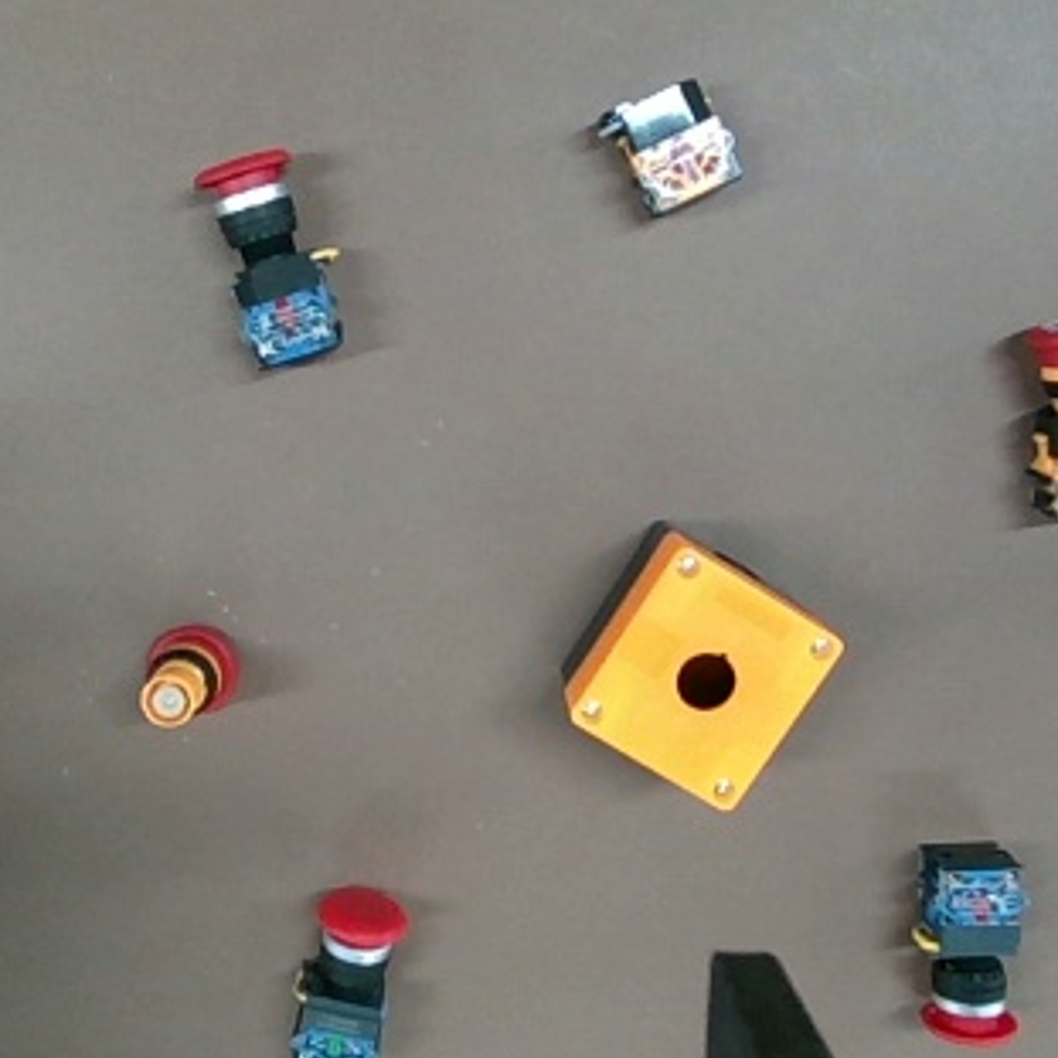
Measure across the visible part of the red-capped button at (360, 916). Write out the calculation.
Physical size ~ 3.7 cm
Edges: (318, 916), (406, 916)
Size in the image = 406 - 318 = 88 px
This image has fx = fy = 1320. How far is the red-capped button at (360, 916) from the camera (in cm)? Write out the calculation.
Depth = focal length * physical size / size in the image = 1320 * 3.7 / 88 = 55.5 cm
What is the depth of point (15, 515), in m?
0.540
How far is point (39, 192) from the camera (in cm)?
51.5
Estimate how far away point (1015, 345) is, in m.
0.514
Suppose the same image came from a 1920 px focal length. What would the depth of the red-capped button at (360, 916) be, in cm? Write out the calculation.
Depth = focal length * physical size / size in the image = 1920 * 3.7 / 88 = 80.7 cm
